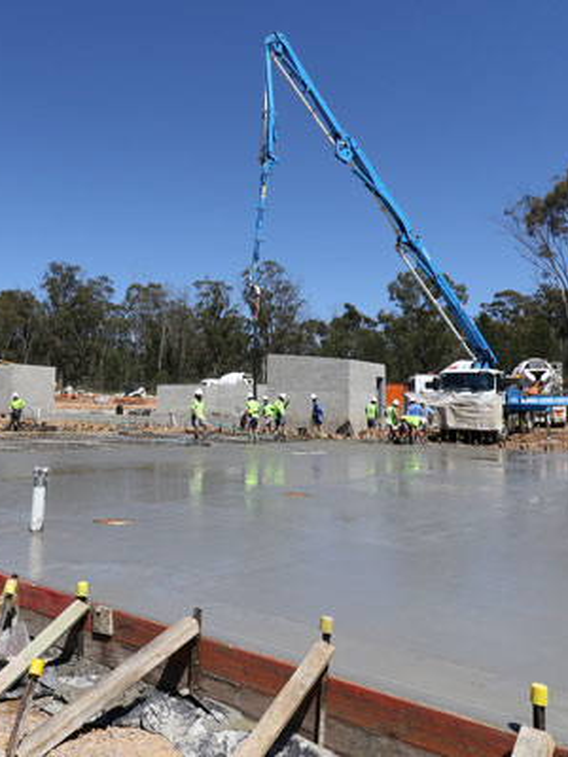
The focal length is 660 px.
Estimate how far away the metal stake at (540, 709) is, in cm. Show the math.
Opposite edges: (539, 682), (539, 730)
Real size ~ 17.8 cm
Size in the image = 730 - 682 = 48 px
Depth = focal length * real size / size in the image = 660 * 17.8 / 48 = 244.8 cm
